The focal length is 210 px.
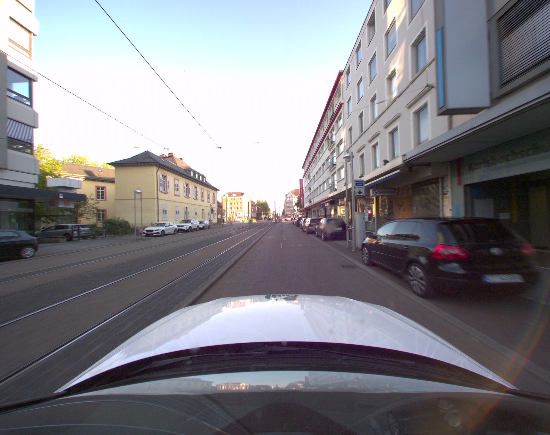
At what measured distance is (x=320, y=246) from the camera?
10.8m

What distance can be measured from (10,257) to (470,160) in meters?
19.4

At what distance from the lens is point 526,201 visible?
735cm

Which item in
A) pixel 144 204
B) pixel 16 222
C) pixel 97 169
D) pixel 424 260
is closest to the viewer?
pixel 424 260

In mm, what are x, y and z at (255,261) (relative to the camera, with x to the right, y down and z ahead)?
(-823, 1584, 7343)

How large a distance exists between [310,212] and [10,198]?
42.6m

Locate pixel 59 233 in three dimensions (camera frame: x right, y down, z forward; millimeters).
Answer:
(-18532, 1411, 17356)

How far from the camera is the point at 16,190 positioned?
11.4 metres

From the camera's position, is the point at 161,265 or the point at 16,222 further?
the point at 16,222

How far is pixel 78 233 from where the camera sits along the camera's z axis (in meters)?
17.1

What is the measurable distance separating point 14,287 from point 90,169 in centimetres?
4338

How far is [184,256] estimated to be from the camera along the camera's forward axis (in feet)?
26.8

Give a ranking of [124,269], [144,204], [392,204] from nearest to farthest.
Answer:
[124,269]
[392,204]
[144,204]

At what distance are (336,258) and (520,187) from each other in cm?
699

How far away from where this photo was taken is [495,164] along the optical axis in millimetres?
6237

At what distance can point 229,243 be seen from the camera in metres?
11.9

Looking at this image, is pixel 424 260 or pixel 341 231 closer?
pixel 424 260

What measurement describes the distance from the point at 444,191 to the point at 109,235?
1048 inches

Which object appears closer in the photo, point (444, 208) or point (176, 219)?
point (444, 208)

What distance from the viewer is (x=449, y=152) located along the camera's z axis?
6815 millimetres

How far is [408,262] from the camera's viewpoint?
422 centimetres

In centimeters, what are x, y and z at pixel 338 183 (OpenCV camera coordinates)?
(685, -371, 2351)

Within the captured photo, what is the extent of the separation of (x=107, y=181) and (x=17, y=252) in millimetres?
33625
